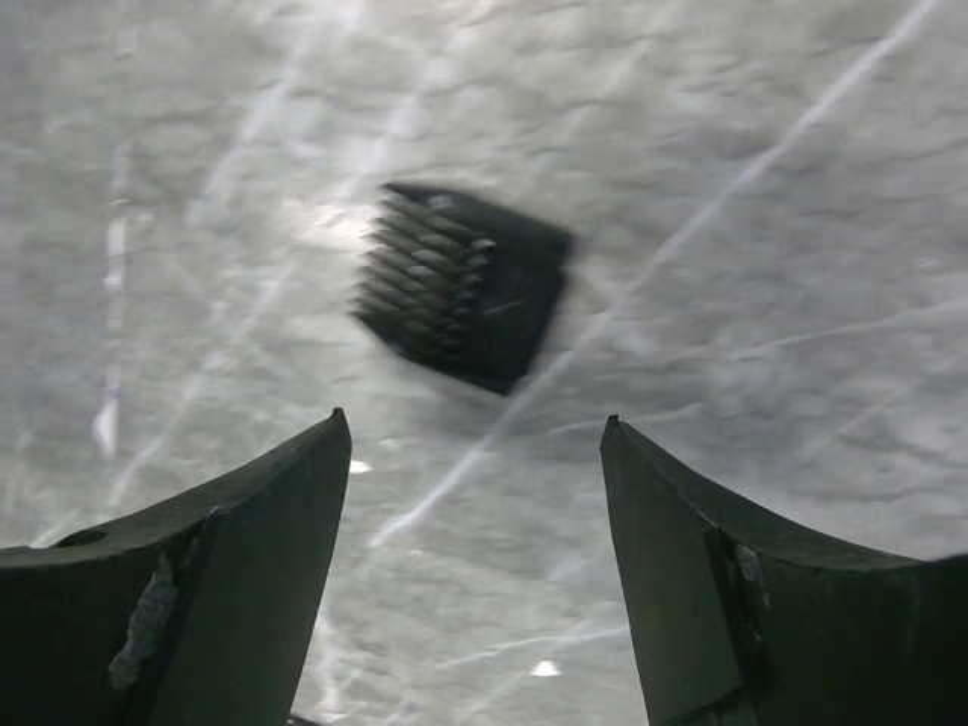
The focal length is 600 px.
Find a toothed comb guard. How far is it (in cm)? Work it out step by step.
Pixel: (462, 286)
Opposite edges: (369, 252), (552, 318)
Size in the image = sqrt((552 - 369)^2 + (318 - 252)^2) = 195 px
Real size ≈ 5.4 cm
Distance from the camera = focal length * real size / size in the image = 600 * 5.4 / 195 = 16.6 cm
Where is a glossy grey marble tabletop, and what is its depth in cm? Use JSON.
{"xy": [787, 167], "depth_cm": 14.4}
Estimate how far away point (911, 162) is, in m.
0.140
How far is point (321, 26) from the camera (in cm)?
14.4
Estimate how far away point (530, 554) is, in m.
0.200
